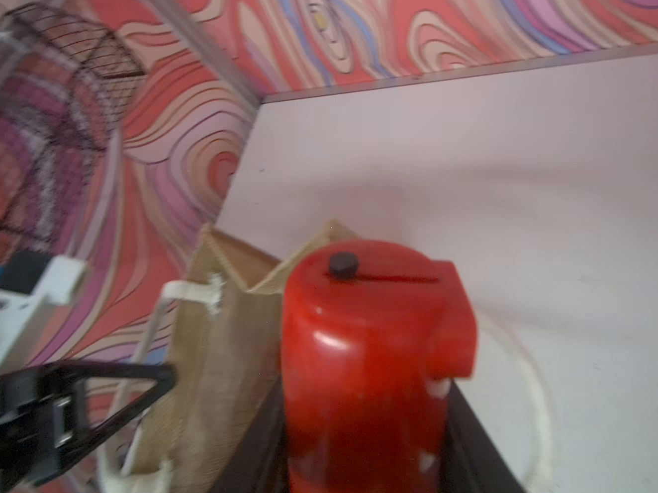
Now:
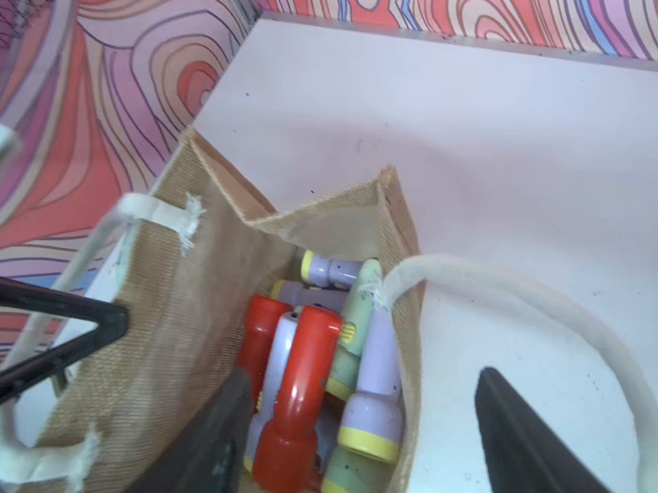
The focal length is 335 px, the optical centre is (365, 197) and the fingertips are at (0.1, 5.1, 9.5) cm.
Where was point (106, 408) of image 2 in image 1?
[172, 442]
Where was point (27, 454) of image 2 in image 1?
[125, 480]
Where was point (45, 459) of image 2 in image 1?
[137, 483]
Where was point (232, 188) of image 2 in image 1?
[239, 264]
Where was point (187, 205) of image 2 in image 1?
[211, 282]
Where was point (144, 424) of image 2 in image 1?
[203, 454]
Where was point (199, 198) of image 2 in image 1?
[219, 274]
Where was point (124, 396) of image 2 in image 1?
[184, 433]
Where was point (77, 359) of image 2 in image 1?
[146, 407]
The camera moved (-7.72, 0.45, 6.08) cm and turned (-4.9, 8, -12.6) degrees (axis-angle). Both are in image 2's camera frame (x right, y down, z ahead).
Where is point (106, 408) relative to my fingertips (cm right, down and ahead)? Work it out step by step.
Match in image 1: (172, 442)
Lens distortion: small
With the camera's turn undone = (172, 442) rotated by (4.9, -8, 12.6) degrees = (67, 369)
Shift in x = 67 - 106 = -39 px
Pixels from centre = 67 - 365 = -298 px
Depth = (focal length × move right - pixels from centre × move ahead) / shift = (335 × (-7.72) - (-298) × 6.08) / (-39) = (-2586.2 - (-1811.84)) / (-39) = -774.36 / (-39) = 19.9 cm
Right of the camera ≈ -15.4 cm
Down from the camera ≈ 11.7 cm
Offset = (right, down, depth) - fingertips = (-15.4, 11.7, 19.9) - (0.1, 5.1, 9.5) = (-15.5, 6.6, 10.4) cm
Between the fingers? no
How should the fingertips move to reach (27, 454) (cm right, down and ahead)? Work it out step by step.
Match in image 1: (125, 480)
Lens distortion: small, but non-square pixels can throw off triangulation
Depth ≈ 17.3 cm
Right of the camera ≈ -17.5 cm
Down from the camera ≈ 12.5 cm
Offset = (right, down, depth) - fingertips = (-17.5, 12.5, 17.3) - (0.1, 5.1, 9.5) = (-17.6, 7.4, 7.8) cm
Between the fingers? no
